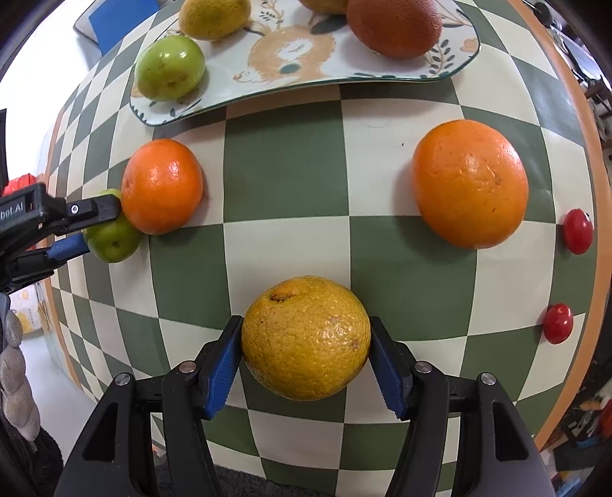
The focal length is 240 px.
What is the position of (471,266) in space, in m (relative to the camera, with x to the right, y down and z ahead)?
(0.099, 0.004, 0.114)

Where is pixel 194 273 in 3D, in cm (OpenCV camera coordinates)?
(-7.9, 1.0, 15.6)

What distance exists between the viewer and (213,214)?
14.7 centimetres

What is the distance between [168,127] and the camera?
5.83 inches

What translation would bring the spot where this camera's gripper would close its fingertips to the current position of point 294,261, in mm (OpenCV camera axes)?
(-6, -35, 9)

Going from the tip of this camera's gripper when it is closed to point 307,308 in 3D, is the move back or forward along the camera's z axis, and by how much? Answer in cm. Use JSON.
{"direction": "back", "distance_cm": 4.5}

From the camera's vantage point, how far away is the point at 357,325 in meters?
0.087

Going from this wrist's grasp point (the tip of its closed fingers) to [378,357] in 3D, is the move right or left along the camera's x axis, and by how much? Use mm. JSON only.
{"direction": "right", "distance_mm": 29}

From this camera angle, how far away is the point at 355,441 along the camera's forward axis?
0.478 feet

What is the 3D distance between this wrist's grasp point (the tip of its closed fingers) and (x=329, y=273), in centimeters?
3.2

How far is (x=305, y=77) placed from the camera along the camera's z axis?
0.108m

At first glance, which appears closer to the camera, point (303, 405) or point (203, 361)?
point (203, 361)

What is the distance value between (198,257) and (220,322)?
0.048 m

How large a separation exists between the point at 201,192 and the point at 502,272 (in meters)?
0.196

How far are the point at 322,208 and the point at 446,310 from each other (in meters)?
0.097

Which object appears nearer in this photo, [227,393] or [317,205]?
[227,393]

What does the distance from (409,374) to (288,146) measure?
132mm

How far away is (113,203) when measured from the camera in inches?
4.70

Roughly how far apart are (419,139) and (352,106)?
45 millimetres

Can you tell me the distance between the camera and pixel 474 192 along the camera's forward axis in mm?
71

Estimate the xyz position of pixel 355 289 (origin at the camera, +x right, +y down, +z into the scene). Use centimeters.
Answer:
(3.0, 1.7, 13.2)

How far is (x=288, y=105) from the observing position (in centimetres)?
12.7

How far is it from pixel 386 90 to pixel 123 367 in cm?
37.4

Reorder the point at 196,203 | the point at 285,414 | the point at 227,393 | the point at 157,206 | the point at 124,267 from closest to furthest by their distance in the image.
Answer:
the point at 227,393 < the point at 157,206 < the point at 196,203 < the point at 285,414 < the point at 124,267

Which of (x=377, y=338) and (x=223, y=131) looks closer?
(x=377, y=338)

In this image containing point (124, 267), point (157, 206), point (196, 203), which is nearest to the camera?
point (157, 206)

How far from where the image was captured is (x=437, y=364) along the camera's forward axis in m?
0.125
